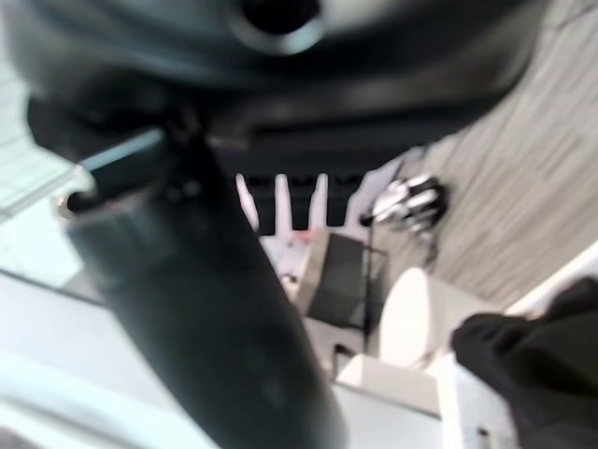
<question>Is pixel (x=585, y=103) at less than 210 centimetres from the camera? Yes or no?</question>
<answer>yes</answer>
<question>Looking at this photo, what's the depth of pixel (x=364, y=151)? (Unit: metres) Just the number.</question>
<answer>0.071</answer>
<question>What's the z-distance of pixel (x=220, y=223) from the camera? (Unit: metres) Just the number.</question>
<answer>0.064</answer>
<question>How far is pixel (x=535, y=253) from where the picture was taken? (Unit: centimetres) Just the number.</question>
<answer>92.0</answer>
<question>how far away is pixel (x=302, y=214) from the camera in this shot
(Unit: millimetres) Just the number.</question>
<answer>173</answer>
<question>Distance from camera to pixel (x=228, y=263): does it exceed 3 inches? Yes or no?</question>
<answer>no</answer>
